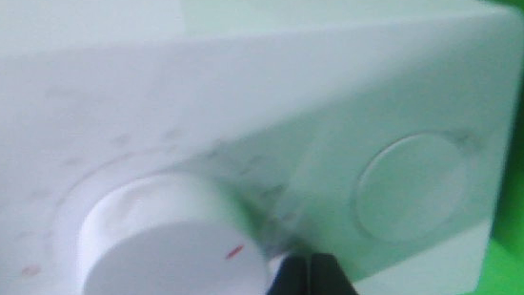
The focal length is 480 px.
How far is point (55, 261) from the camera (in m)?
0.100
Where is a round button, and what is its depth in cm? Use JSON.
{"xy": [412, 186], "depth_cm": 12.0}
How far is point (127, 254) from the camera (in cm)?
8.7
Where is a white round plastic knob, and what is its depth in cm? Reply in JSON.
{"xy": [174, 274], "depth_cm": 9.2}
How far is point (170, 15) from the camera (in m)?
0.101
